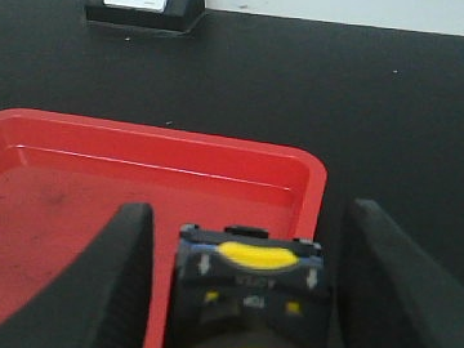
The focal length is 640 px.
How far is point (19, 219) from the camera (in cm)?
53.0
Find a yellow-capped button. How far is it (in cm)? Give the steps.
Pixel: (263, 258)
Edge pixels: (220, 252), (295, 261)
Span in the image = sqrt((295 - 220)^2 + (261 - 252)^2) = 76 px
True span ≈ 1.3 cm
Distance from the camera = focal length * true span / span in the image = 640 * 1.3 / 76 = 10.9 cm
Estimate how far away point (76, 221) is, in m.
0.530
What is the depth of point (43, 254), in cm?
49.5
